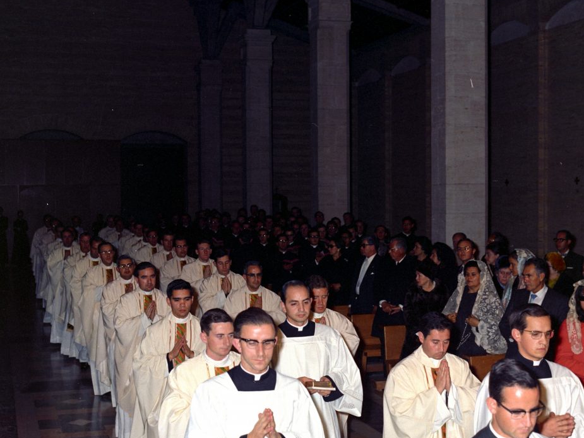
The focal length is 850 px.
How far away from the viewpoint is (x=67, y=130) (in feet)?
86.1

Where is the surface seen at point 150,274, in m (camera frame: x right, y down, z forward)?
(-1.36, 0.53, 8.12)

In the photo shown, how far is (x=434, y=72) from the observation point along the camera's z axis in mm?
11042

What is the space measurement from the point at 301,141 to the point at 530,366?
2383cm

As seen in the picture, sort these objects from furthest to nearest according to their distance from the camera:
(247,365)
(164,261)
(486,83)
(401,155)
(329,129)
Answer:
(401,155) → (329,129) → (164,261) → (486,83) → (247,365)

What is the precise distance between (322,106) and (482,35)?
18.8ft

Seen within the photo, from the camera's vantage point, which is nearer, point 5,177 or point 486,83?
point 486,83

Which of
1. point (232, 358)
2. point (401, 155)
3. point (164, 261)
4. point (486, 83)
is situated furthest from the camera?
point (401, 155)

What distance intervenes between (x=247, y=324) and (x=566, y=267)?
278 inches

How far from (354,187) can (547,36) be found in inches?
440

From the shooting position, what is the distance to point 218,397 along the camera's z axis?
4363 millimetres

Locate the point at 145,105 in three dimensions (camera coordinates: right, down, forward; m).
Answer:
(-4.66, -3.63, 26.94)

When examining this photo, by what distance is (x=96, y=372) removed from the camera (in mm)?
9910

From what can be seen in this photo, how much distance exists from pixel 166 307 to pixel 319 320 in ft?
6.10

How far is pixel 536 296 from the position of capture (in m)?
6.79

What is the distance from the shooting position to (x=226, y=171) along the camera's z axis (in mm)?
27855

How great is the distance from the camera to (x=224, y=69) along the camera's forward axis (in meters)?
27.5

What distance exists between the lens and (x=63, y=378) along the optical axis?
10.7m

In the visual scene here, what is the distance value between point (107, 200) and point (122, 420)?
753 inches

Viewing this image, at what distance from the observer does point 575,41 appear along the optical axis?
1612 cm

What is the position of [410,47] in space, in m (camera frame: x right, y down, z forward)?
(3.25, -4.71, 23.07)

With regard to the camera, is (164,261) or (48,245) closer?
(164,261)
